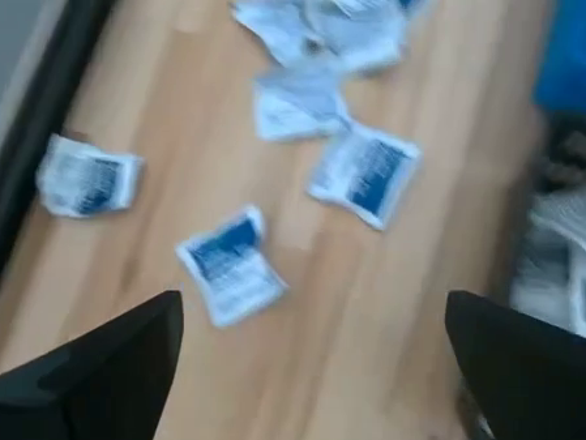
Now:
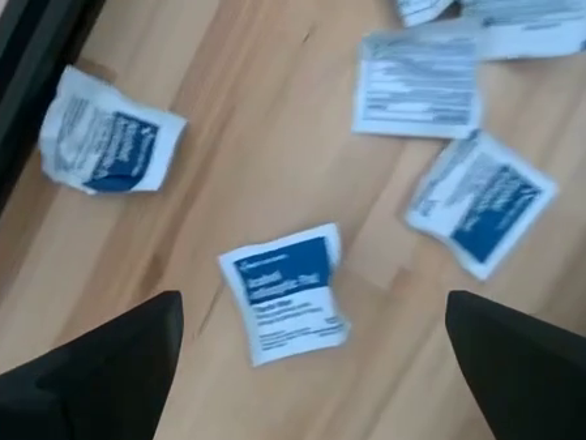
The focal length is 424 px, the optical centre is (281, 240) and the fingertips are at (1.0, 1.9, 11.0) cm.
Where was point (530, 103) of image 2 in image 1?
[385, 98]
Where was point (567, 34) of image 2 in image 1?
[387, 46]
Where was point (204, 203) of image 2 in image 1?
[161, 211]
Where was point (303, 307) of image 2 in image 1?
[246, 275]
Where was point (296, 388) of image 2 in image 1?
[253, 344]
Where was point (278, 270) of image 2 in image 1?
[221, 249]
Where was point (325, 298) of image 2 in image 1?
[259, 262]
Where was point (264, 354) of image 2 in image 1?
[223, 318]
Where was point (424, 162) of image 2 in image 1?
[316, 152]
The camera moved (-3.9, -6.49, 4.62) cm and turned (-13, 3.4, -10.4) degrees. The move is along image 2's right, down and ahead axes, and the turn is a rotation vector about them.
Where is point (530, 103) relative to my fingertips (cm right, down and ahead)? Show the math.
In image 1: (385, 98)
Lens distortion: small
With the camera's turn undone = (385, 98) rotated by (13, -3.4, 10.4) degrees = (403, 6)
Shift in x = 403 − 530 = -127 px
Pixels from centre = 403 − 281 = 122 px
Depth = (focal length × move right − pixels from centre × move ahead) / shift = (424 × (-3.9) − 122 × 4.62) / (-127) = (-1653.6 − 563.64) / (-127) = -2217.24 / (-127) = 17.5 cm
Right of the camera = (x − centre x) × depth / focal length = (530 − 281) × 17.5 / 424 = 10.3 cm
Down from the camera = (y − centre y) × depth / focal length = (103 − 240) × 17.5 / 424 = -5.7 cm
Offset = (right, down, depth) − fingertips = (10.3, -5.7, 17.5) − (1.0, 1.9, 11.0) = (9.3, -7.6, 6.5) cm
Would closing now pinch that exact spot? no
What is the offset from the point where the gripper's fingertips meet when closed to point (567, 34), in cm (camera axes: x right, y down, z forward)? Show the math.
In image 1: (387, 46)
Lens distortion: small
With the camera's turn undone = (387, 46) rotated by (13, -3.4, 10.4) degrees = (420, -57)
Shift in x = 420 − 567 = -147 px
Pixels from centre = 420 − 281 = 139 px
Depth = (focal length × move right − pixels from centre × move ahead) / shift = (424 × (-3.9) − 139 × 4.62) / (-147) = (-1653.6 − 642.18) / (-147) = -2295.78 / (-147) = 15.6 cm
Right of the camera = (x − centre x) × depth / focal length = (567 − 281) × 15.6 / 424 = 10.5 cm
Down from the camera = (y − centre y) × depth / focal length = (34 − 240) × 15.6 / 424 = -7.6 cm
Offset = (right, down, depth) − fingertips = (10.5, -7.6, 15.6) − (1.0, 1.9, 11.0) = (9.5, -9.5, 4.6) cm
Would closing now pinch that exact spot? no
